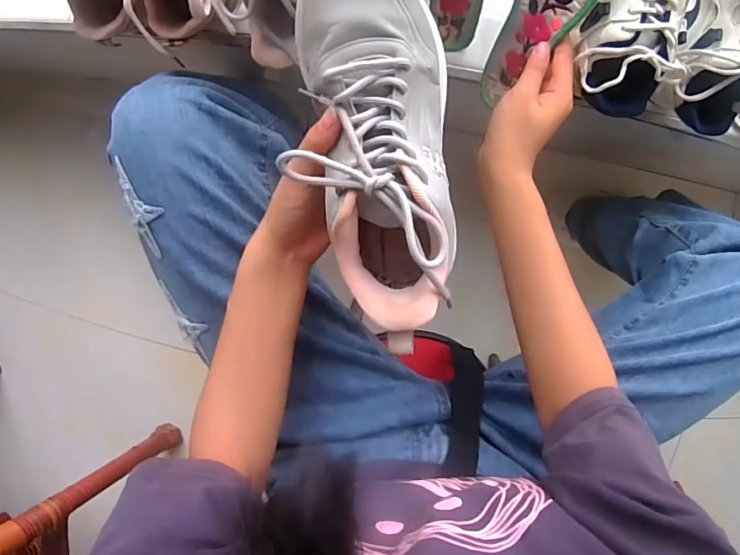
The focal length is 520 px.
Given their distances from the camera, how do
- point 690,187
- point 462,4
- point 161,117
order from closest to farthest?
point 161,117, point 462,4, point 690,187

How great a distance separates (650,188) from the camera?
73.4 cm

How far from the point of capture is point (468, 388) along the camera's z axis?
0.478 metres

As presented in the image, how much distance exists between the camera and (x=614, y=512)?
24.9cm

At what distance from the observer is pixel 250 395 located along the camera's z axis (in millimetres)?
364

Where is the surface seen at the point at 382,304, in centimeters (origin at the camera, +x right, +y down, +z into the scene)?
(0.8, 1.6, 30.3)

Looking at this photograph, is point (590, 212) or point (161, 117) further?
point (590, 212)

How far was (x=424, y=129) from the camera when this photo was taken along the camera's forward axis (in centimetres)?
30.0

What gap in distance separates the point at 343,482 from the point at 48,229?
2.832 ft

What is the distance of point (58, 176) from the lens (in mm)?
874

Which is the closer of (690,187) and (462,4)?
(462,4)

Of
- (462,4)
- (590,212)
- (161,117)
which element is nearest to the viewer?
(161,117)

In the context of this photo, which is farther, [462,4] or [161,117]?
[462,4]

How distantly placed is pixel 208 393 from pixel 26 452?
87.0 centimetres

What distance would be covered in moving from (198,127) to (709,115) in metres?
0.432

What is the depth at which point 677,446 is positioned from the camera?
0.866m

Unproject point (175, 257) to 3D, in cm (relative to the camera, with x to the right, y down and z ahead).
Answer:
(-15.0, -1.3, 38.1)

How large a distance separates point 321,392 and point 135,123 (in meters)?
0.289

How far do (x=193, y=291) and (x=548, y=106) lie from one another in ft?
1.024

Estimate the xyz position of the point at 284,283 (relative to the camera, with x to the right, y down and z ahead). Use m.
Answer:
(-0.060, 0.005, 0.363)

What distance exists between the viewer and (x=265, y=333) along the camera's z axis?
365 millimetres

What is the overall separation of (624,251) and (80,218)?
92.0 cm

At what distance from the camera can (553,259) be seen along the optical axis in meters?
0.369
